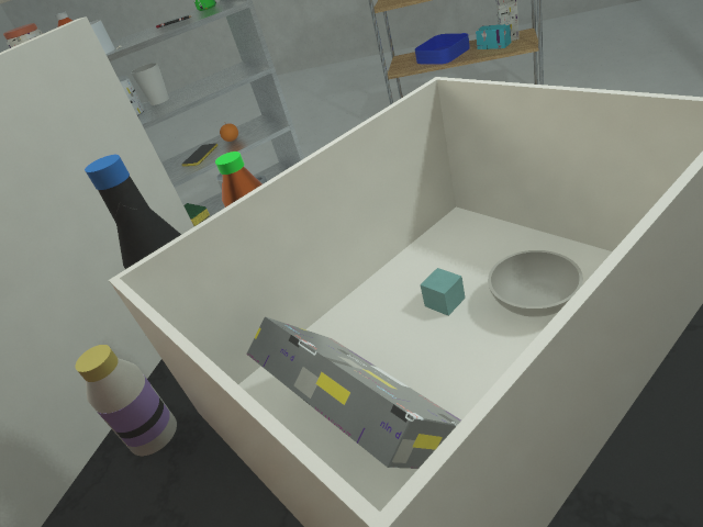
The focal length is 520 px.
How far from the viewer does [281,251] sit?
19.71 inches

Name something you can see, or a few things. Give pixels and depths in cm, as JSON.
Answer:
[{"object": "box", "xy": [354, 394], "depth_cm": 35.8}, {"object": "cube", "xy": [443, 291], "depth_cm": 50.4}, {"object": "bowl", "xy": [535, 282], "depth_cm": 51.9}, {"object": "bottle", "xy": [125, 401], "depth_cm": 44.0}]

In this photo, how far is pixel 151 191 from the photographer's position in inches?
37.25

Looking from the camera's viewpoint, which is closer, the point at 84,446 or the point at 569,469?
the point at 569,469

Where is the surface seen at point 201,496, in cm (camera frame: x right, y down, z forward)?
(-12.4, 19.2, 42.9)

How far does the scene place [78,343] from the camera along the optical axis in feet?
2.629

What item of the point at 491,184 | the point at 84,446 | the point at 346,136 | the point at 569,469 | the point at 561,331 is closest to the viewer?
the point at 561,331

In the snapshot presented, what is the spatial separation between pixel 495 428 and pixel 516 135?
378mm

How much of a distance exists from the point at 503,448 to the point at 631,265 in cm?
13.1

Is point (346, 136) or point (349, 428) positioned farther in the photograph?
point (346, 136)

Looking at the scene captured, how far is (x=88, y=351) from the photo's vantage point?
44.1 centimetres

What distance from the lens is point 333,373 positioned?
37.5 centimetres

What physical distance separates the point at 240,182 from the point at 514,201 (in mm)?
313

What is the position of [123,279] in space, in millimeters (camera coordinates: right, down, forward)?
(-177, 12, 404)

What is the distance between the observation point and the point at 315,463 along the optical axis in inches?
9.06

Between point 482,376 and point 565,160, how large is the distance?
229 mm

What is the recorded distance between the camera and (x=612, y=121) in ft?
1.493

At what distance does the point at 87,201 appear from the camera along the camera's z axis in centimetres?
81.9
